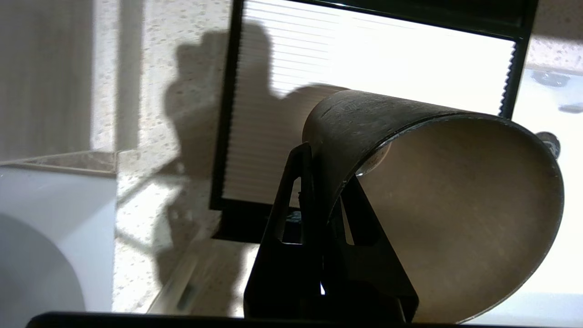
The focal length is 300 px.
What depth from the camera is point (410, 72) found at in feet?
0.704

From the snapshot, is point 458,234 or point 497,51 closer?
point 458,234

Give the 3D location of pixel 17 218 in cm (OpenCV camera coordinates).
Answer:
(-46.7, 8.5, 49.7)

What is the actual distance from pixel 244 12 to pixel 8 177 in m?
0.539

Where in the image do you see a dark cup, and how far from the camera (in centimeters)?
(437, 200), 15.4 centimeters

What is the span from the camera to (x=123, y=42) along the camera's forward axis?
0.767ft

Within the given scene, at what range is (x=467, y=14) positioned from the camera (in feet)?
0.696

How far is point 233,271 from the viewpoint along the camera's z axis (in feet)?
0.959

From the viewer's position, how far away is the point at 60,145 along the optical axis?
7.62 inches

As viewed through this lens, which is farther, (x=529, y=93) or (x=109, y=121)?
(x=529, y=93)

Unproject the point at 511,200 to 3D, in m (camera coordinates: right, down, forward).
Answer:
(0.091, 0.013, 0.122)

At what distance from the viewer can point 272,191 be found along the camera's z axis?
0.218m

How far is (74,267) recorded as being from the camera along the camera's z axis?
0.514 meters

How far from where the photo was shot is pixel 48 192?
0.495 m

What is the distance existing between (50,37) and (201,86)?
0.367 feet

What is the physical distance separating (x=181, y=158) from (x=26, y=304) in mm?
521

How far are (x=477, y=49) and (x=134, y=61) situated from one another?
0.898 feet

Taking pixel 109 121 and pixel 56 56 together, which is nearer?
pixel 56 56
